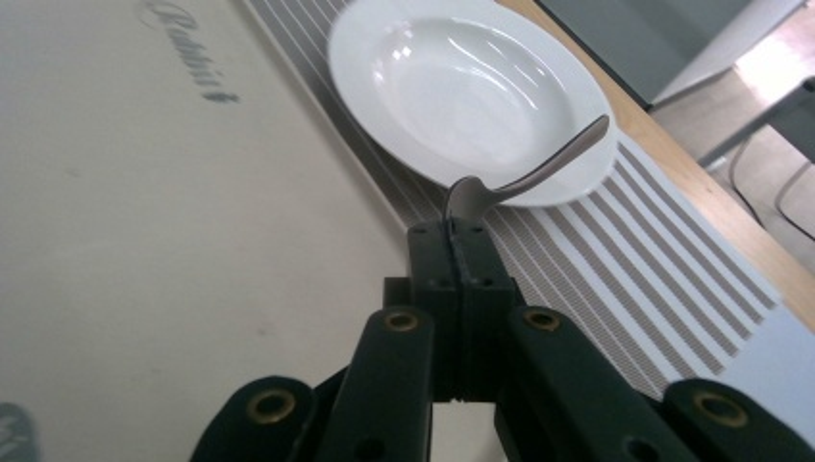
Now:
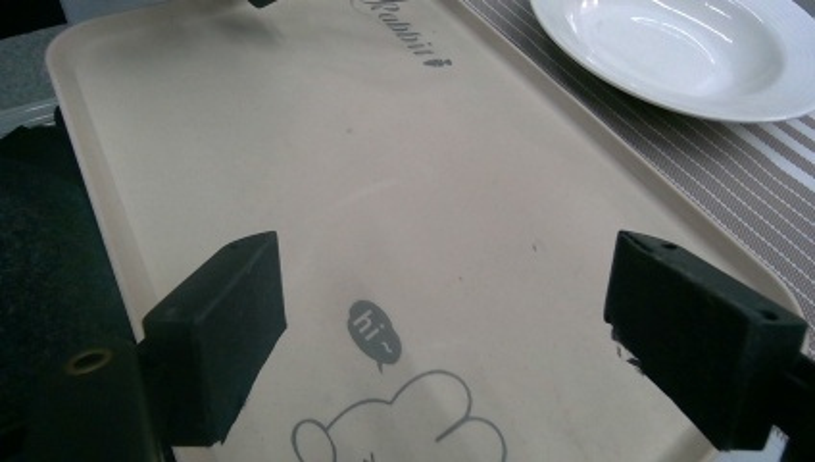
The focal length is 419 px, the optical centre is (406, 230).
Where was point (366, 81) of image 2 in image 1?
[120, 111]
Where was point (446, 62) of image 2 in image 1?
[232, 98]
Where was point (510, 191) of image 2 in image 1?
[255, 262]
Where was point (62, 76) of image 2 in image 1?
out of view
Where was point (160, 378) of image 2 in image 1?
on the gripper
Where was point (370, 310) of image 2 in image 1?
[13, 418]
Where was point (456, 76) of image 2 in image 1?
[238, 116]
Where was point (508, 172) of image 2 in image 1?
[261, 238]
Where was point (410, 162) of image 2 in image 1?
[142, 218]
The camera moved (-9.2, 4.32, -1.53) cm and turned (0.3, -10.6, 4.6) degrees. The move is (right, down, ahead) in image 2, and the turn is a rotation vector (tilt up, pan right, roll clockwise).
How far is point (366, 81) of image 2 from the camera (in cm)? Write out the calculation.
Match in image 1: (120, 111)
Lens distortion: small
Corrected for the turn = (120, 111) rotated by (-0.3, 10.6, -4.6) degrees = (215, 143)
Parallax in x = 215 − 366 = -151 px
Pixels from centre = 215 − 406 = -191 px
Depth = (focal length × move right − pixels from centre × move ahead) ÷ parallax = (419 × (-9.2) − (-191) × (-1.53)) ÷ (-151) = (-3854.8 − 292.23) ÷ (-151) = -4147.03 ÷ (-151) = 27.5 cm
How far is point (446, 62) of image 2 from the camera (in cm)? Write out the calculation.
Match in image 1: (232, 98)
Lens distortion: small
Corrected for the turn = (232, 98) rotated by (-0.3, 10.6, -4.6) degrees = (308, 119)
Parallax in x = 308 − 446 = -138 px
Pixels from centre = 308 − 406 = -98 px
Depth = (focal length × move right − pixels from centre × move ahead) ÷ parallax = (419 × (-9.2) − (-98) × (-1.53)) ÷ (-138) = (-3854.8 − 149.94) ÷ (-138) = -4004.74 ÷ (-138) = 29.0 cm
